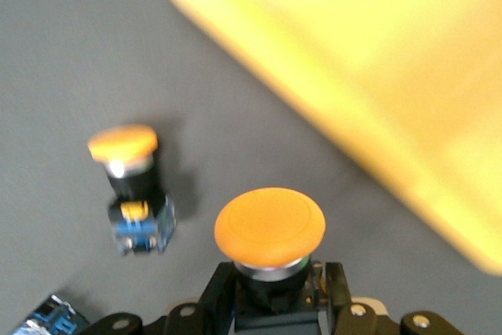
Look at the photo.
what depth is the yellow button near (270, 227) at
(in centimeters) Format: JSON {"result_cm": 13.1}
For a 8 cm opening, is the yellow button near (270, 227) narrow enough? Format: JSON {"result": true}
